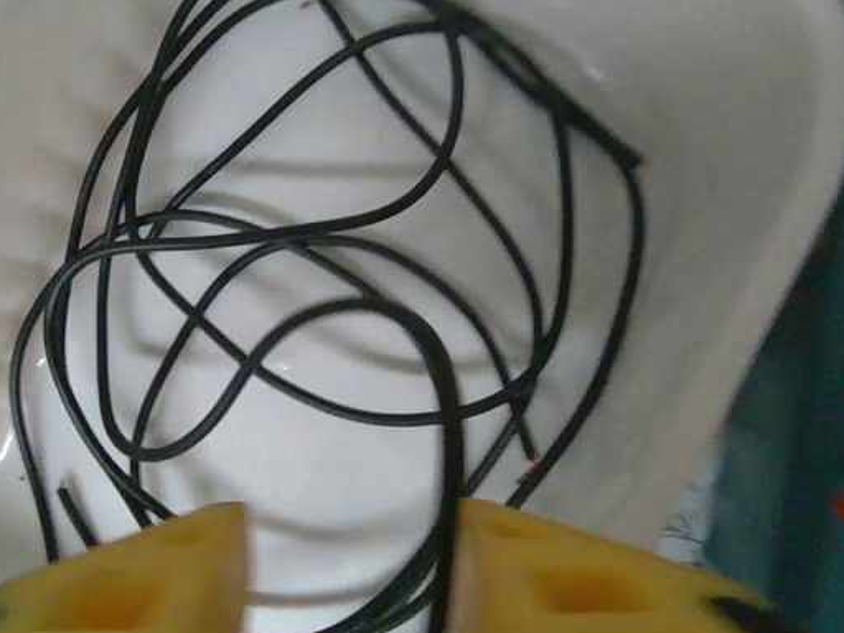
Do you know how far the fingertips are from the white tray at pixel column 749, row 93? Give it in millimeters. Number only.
106
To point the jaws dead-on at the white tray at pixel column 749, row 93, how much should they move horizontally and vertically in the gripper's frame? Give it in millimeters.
right: 75; up: 55
